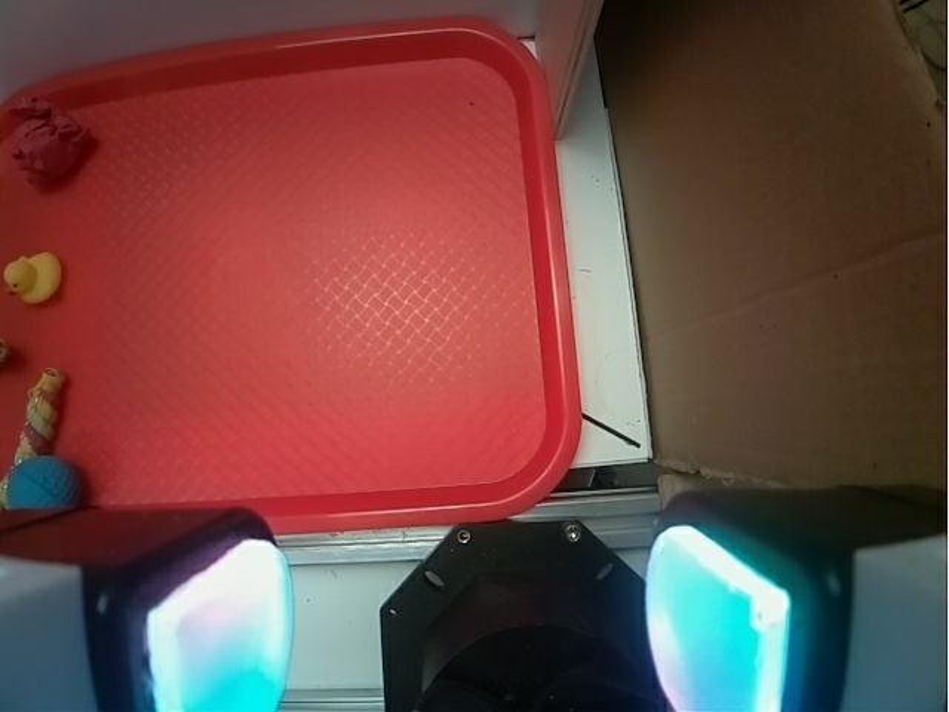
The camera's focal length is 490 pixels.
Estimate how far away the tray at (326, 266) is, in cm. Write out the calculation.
Physical size ≈ 31.3 cm
Edge pixels: (265, 38), (296, 533)
Size in pixels = √((296 - 265)² + (533 - 38)²) = 496 px
Depth = focal length · physical size / size in pixels = 490 · 31.3 / 496 = 30.9 cm
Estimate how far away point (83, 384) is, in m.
0.298
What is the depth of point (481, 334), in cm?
29.6
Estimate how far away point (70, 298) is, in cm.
30.4
